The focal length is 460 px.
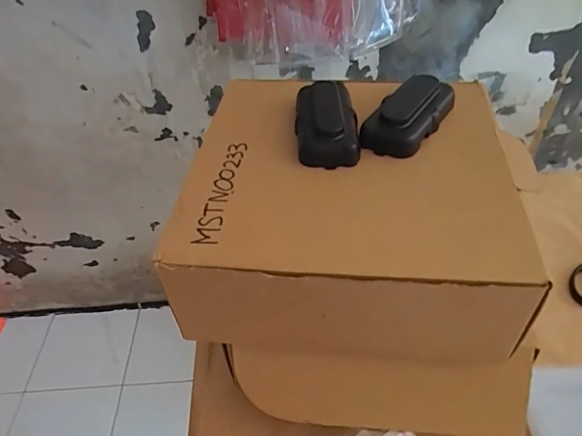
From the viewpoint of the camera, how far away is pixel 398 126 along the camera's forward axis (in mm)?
374

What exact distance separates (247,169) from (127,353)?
4.266 ft

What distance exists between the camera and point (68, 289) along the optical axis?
59.23 inches

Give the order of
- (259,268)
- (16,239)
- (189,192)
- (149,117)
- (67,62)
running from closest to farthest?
(259,268)
(189,192)
(67,62)
(149,117)
(16,239)

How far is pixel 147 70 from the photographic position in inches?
40.14

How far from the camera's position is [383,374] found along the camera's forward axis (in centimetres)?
36.9

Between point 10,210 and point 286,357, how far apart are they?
1202 mm

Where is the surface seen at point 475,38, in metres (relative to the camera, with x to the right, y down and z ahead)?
(0.410, -0.398, 1.010)

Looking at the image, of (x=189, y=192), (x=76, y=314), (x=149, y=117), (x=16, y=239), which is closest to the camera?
(x=189, y=192)

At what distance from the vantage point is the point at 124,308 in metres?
1.585

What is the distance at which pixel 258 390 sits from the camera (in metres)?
0.393

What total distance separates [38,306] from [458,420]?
5.019 ft

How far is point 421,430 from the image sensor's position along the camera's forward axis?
383mm

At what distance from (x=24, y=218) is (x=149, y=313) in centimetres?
50.4

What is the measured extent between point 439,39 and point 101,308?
1.329m

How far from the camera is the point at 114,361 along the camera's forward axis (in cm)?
146.8

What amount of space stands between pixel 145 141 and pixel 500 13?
34.53 inches

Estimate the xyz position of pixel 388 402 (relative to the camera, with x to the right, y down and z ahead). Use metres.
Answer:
(0.081, 0.151, 0.376)

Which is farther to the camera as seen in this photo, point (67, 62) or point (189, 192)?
point (67, 62)

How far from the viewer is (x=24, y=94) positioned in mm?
1030

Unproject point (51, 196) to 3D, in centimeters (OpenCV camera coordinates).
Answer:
(-66.3, -5.9, 126.9)

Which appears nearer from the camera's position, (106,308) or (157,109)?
(157,109)

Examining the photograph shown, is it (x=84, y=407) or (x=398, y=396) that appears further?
(x=84, y=407)
